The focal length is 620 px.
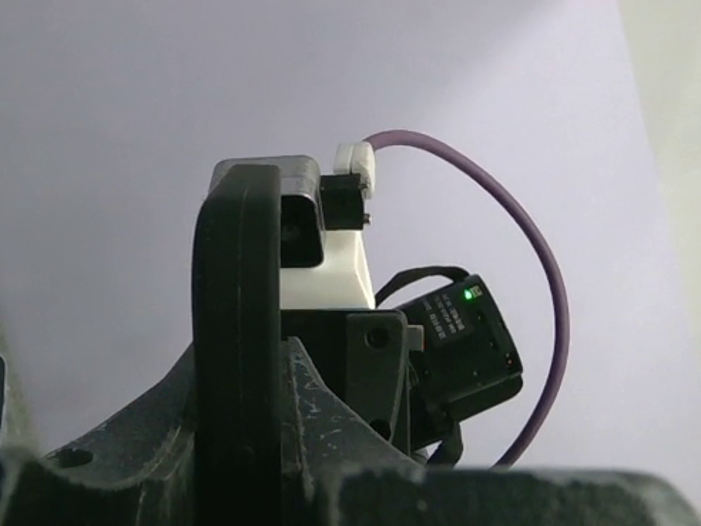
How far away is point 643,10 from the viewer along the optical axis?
2.817ft

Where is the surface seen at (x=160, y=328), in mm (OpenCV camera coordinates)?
(-249, 86, 780)

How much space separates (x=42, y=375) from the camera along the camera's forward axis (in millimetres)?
768

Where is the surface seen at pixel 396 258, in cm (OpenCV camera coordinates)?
(5.8, -0.5, 82.7)

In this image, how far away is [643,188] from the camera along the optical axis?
0.855 metres

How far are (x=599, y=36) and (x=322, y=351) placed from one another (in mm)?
761

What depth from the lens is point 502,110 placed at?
0.822m

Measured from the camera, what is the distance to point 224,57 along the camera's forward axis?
0.780 meters

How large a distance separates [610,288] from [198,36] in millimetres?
633

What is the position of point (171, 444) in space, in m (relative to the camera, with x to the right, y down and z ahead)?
(-0.024, 0.024, 0.079)

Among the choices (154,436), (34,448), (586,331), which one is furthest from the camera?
(586,331)

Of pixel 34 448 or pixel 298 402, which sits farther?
pixel 34 448

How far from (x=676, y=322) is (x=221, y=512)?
2.989 feet

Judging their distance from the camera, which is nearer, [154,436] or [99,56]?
[154,436]

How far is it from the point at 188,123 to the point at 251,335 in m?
0.742

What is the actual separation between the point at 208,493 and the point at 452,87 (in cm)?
78.6

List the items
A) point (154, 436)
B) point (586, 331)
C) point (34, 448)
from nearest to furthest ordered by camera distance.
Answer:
point (154, 436) < point (34, 448) < point (586, 331)

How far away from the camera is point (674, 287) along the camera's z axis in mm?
869

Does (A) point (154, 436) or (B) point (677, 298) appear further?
(B) point (677, 298)

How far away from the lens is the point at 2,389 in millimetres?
674

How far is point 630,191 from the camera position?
2.795 ft

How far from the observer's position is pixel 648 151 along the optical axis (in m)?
0.868

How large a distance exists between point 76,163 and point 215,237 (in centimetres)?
76.5
